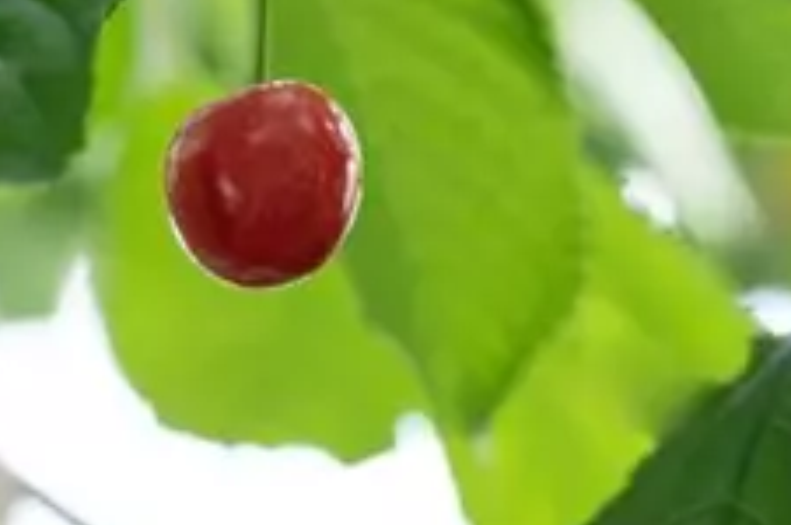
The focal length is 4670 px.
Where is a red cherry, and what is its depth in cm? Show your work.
Position in the image: (264, 183)
Edges: (215, 274), (316, 89)
Apparent span = sqrt((316 - 215)^2 + (274 - 89)^2) = 211 px
True span: about 2.1 cm
Distance = focal length * true span / apparent span = 4670 * 2.1 / 211 = 46.5 cm
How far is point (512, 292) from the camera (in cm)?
55.2
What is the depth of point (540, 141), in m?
0.547
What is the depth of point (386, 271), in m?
0.559
